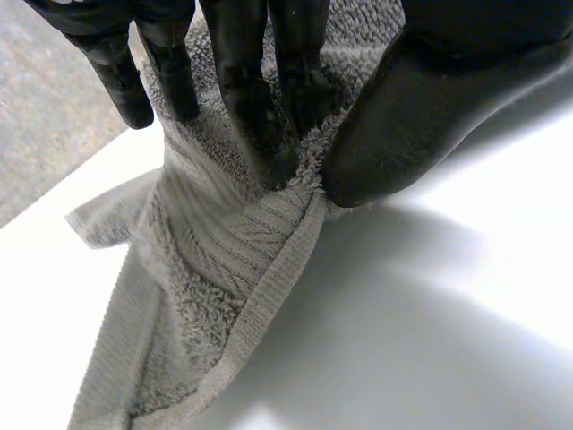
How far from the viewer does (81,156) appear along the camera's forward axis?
1.797 ft

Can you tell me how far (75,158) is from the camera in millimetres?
544

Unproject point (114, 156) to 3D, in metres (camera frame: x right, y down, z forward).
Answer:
(-0.251, -0.089, 0.507)

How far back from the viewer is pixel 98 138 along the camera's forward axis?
21.90 inches

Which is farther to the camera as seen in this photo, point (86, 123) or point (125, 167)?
point (86, 123)

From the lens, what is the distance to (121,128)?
57.2 cm

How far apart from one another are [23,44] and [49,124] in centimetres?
10.7

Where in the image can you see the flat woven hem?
(269,296)

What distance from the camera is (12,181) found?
1.661 ft

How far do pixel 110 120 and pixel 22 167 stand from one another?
141 millimetres

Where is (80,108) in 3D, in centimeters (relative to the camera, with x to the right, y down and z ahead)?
(-31.6, -16.7, 53.2)

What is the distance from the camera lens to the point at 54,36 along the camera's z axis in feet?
1.620

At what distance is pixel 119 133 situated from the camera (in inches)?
22.50

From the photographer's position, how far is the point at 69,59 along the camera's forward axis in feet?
1.675

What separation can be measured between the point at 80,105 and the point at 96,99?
25 mm

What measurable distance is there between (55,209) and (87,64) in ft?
0.758
